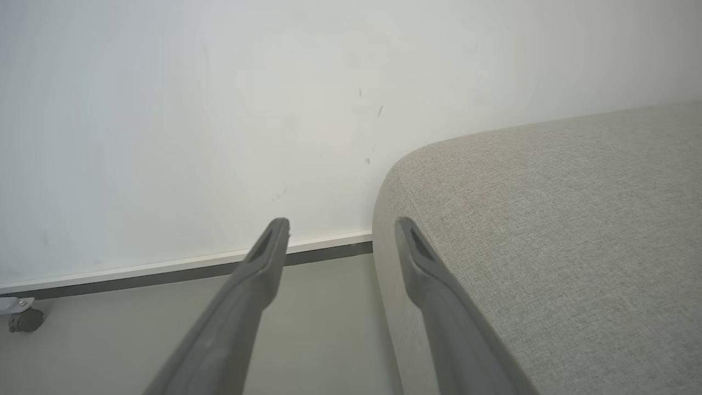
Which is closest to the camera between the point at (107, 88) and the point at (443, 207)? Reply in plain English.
The point at (443, 207) is the nearer one.

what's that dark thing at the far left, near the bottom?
it's a small caster wheel on a white base.

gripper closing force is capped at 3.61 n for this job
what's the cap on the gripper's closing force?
the closing force is capped at 3.61 n.

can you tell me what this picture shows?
two grey gripper fingers reach in from the bottom, with a grey fabric-covered piece of furniture on the right, a scuffed white wall behind, a grey floor and a small caster wheel at the left.

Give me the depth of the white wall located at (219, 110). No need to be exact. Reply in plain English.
Around 18 inches.

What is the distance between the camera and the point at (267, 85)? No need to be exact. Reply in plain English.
Estimated at 17 inches.

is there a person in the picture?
no, there's nobody in view.

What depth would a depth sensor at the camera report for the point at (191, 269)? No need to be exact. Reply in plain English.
I'd estimate 26 inches.

